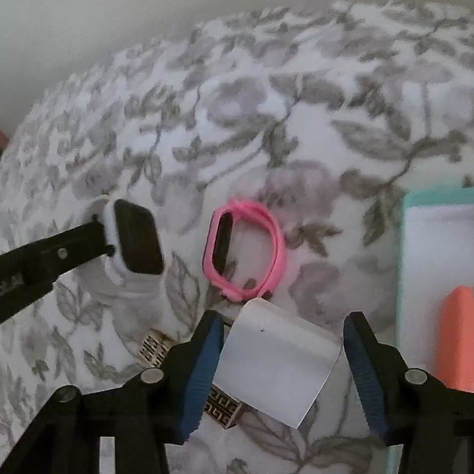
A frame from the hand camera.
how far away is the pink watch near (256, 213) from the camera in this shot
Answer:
Roughly 19.0cm
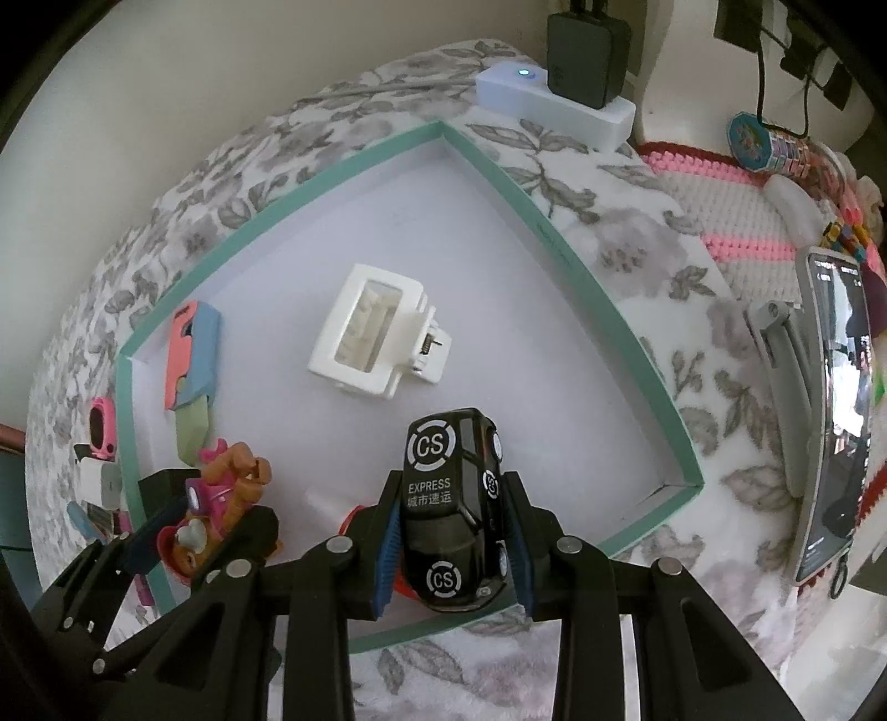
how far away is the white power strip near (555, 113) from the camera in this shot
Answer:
Roughly 16.6cm
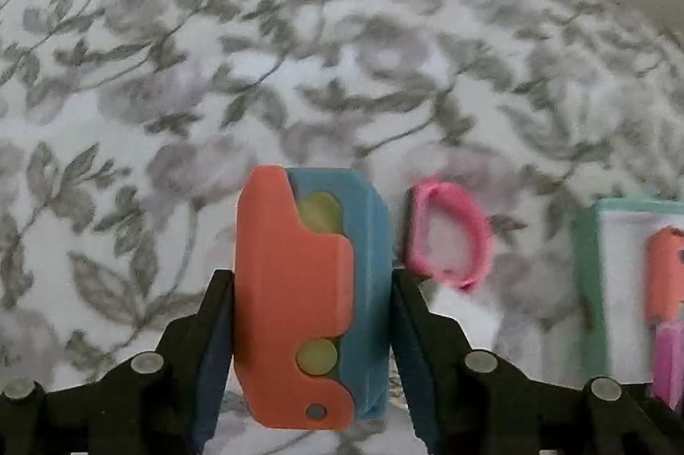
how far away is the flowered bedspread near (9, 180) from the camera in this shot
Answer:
Roughly 24.6cm
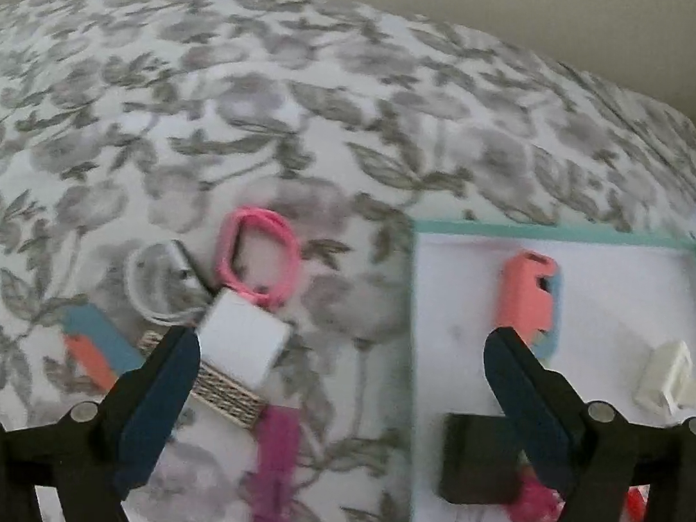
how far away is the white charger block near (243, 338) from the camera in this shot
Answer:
Roughly 19.6cm
